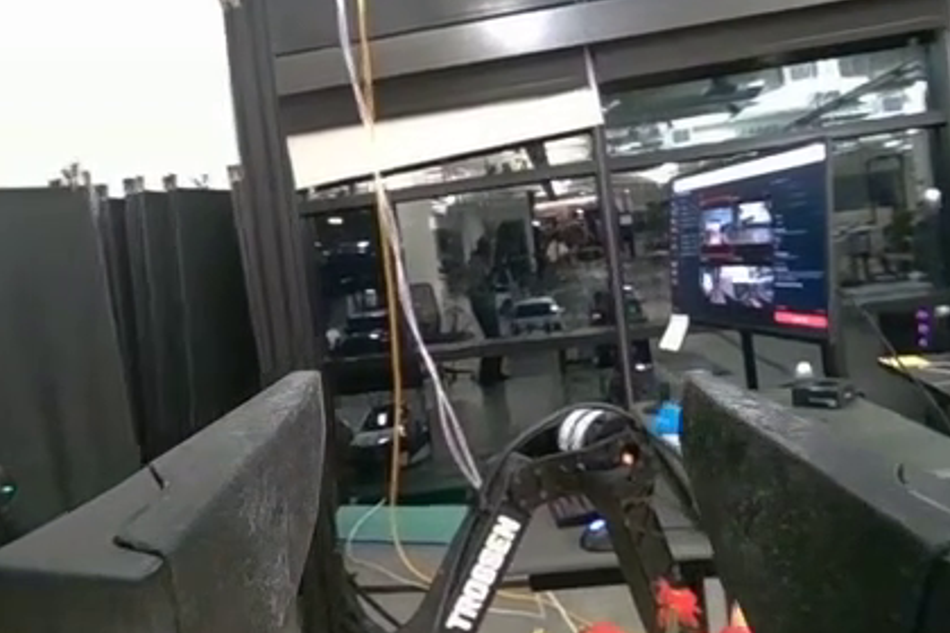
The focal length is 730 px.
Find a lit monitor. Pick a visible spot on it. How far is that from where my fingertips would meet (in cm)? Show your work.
Where the fingertips would meet: pixel (515, 397), depth: about 10.9 cm
Lit monitor: pixel (752, 240), depth: about 128.9 cm
Ahead = object depth - fingertip depth = 128.9 - 10.9 = 118.0 cm
Right of the fingertips: about 53.3 cm
Down from the fingertips: about -7.5 cm
Straight-line distance = sqrt(ahead^2 + right^2 + down^2) = sqrt(118.0^2 + 53.3^2 + (-7.5)^2) = 129.7 cm
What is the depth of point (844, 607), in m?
0.069
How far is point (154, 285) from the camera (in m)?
2.655
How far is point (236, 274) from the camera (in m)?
2.921
